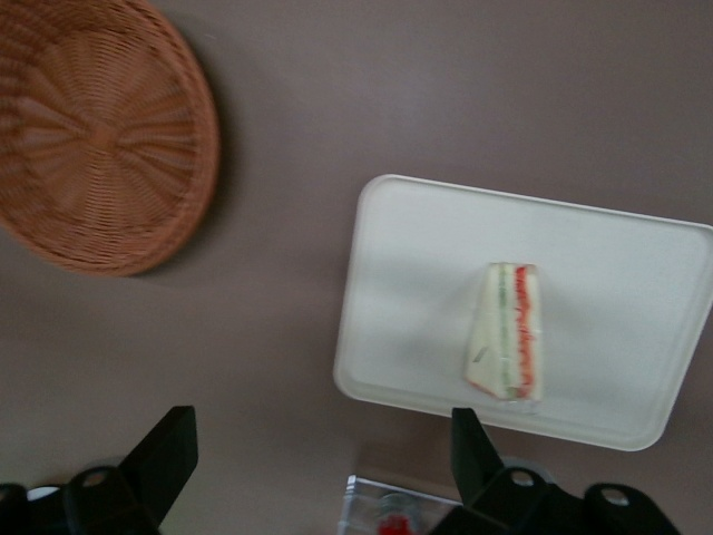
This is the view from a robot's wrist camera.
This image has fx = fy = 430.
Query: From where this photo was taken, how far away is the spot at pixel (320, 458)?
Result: 55.5 cm
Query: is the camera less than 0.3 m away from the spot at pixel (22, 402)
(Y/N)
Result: N
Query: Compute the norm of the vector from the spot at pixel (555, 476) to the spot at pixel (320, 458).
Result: 29.0 cm
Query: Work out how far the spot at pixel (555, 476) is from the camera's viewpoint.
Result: 52.0 cm
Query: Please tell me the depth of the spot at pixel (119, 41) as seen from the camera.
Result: 44.7 cm
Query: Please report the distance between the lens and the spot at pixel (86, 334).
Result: 55.3 cm
